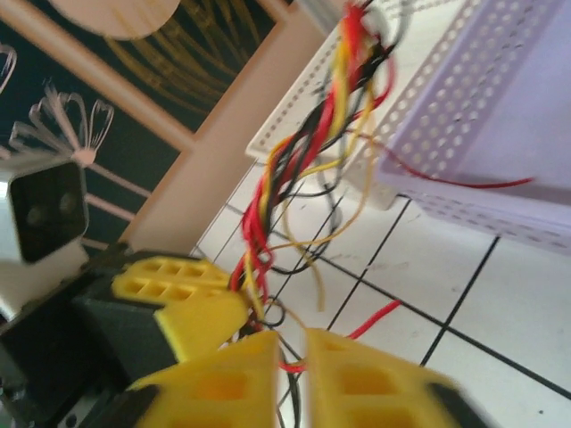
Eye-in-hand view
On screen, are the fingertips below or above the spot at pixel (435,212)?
Below.
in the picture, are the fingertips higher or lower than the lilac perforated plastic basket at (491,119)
Lower.
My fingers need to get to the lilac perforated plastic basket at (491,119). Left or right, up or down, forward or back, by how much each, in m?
0.197 m right, 0.006 m up, 0.280 m forward.
